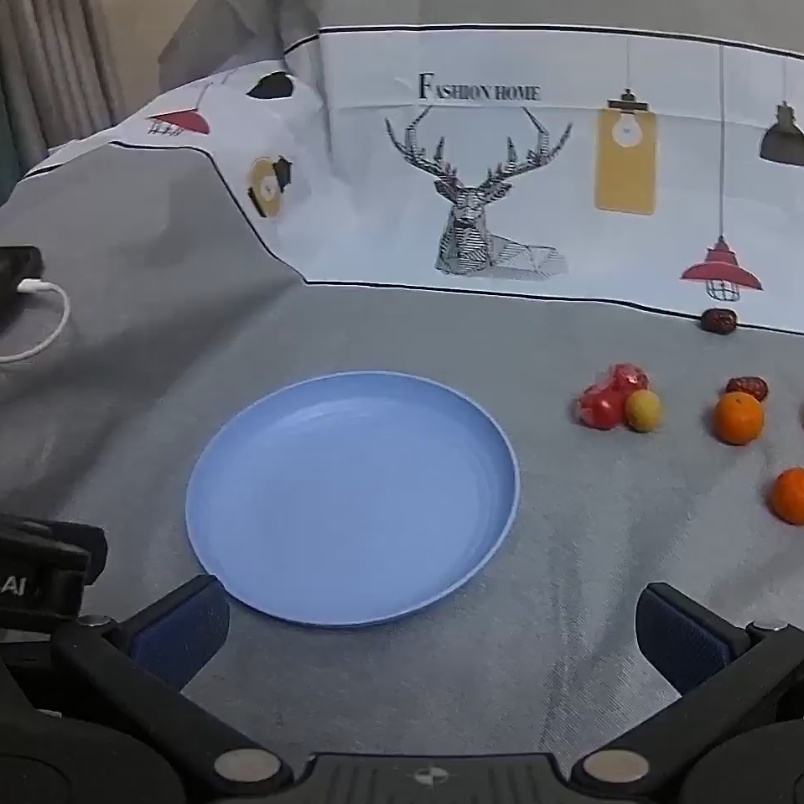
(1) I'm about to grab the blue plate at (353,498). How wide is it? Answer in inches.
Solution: about 7.7 in
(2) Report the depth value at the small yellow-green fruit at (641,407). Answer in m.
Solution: about 0.410 m
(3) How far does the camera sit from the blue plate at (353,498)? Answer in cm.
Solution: about 37.9 cm
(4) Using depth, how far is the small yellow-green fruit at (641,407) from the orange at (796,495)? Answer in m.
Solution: about 0.122 m
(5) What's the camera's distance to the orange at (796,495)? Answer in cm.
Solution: about 33.8 cm
